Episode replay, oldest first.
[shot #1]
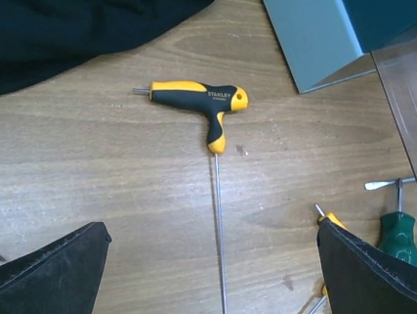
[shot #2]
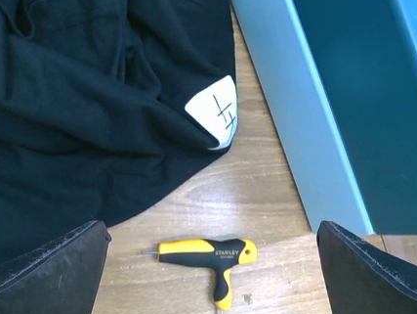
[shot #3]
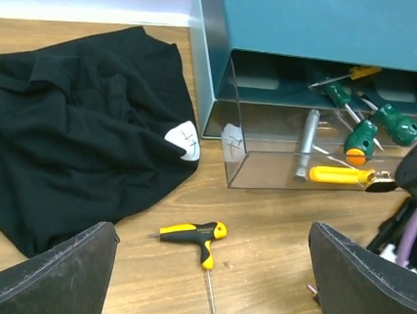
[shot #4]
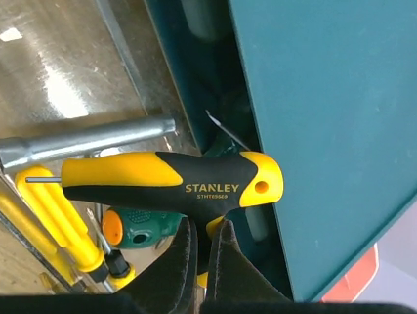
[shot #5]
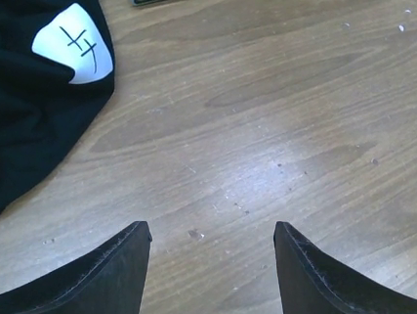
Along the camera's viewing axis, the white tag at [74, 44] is 25 cm out.
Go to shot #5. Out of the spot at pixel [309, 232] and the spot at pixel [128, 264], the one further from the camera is the spot at pixel [309, 232].
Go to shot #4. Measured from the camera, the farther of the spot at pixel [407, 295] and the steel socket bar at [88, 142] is the spot at pixel [407, 295].
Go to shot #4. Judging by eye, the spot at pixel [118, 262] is 26 cm from the camera.
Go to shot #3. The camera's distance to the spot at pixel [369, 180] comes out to 40 cm.
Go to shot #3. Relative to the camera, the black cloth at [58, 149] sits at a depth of 41 cm.
